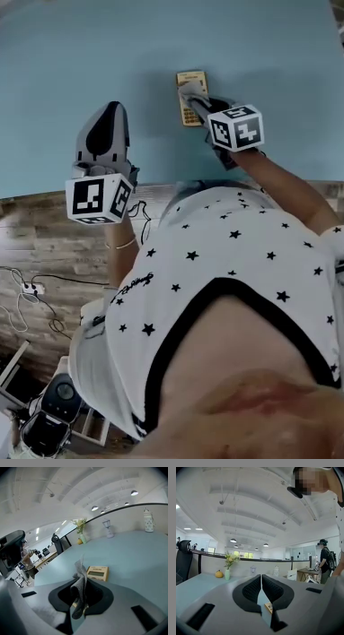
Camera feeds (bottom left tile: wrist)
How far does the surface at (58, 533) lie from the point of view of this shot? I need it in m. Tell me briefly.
5.71 m from the camera.
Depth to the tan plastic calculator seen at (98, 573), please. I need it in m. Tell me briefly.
Estimated at 0.15 m.
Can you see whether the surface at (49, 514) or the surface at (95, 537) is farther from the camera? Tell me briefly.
The surface at (49, 514) is further away.
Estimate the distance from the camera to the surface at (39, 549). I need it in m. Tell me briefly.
4.31 m, roughly.
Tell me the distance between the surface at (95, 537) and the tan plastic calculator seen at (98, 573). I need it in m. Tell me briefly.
approx 0.57 m
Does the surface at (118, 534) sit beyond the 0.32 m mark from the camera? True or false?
True
